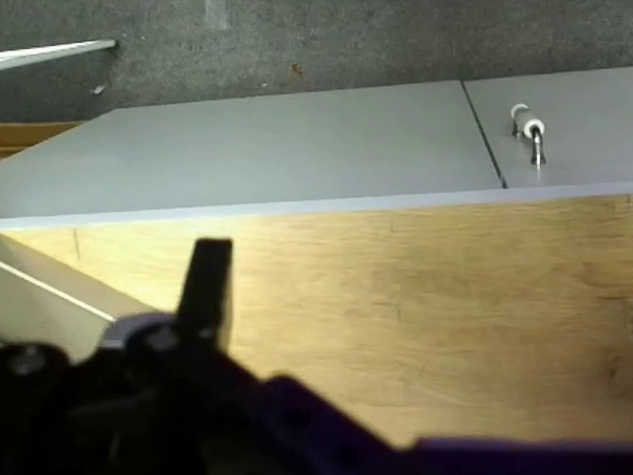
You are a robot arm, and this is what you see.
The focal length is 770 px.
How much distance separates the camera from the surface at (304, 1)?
~1.150 m.

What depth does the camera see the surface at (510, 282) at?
~0.452 m.

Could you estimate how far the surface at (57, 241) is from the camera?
~0.477 m.

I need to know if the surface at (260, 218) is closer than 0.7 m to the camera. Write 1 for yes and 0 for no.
1

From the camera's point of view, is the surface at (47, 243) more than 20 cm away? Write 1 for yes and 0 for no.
1

